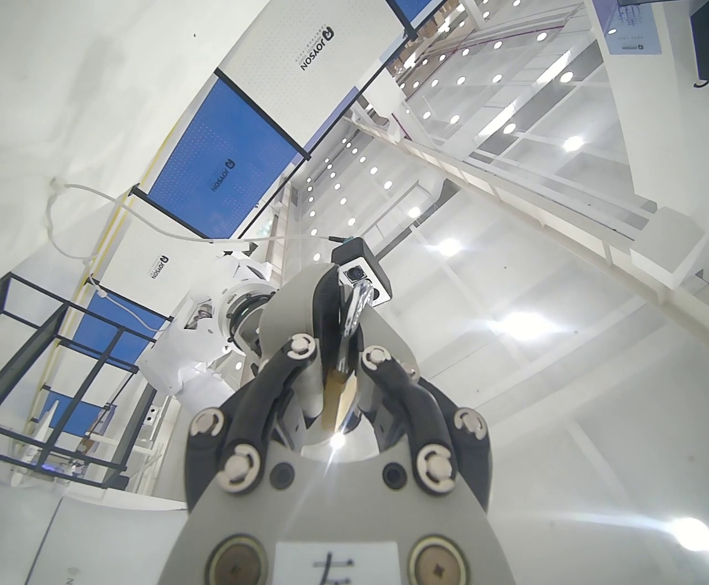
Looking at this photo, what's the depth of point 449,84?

approx. 1162.5 centimeters

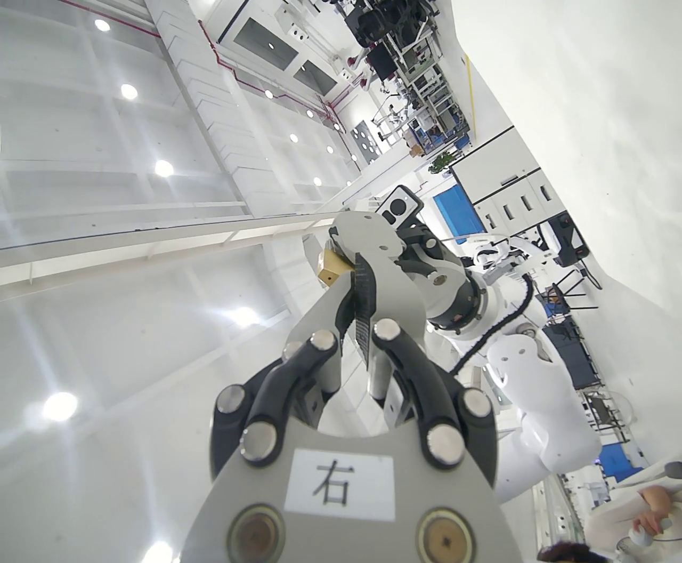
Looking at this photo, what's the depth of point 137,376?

approx. 231.4 centimeters

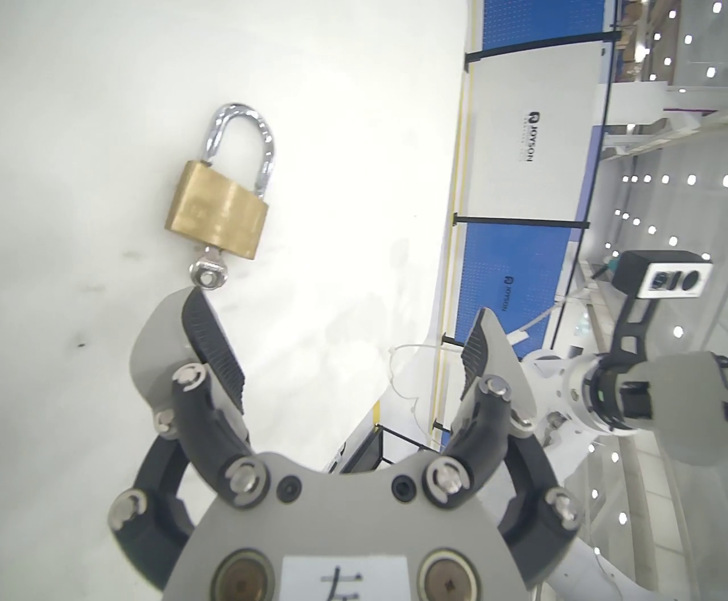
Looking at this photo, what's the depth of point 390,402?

approx. 263.8 centimeters

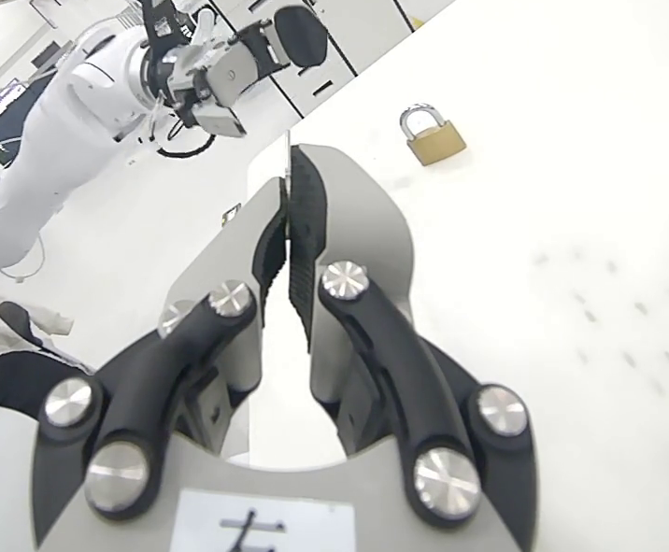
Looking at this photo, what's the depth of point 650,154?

approx. 30.3 centimeters

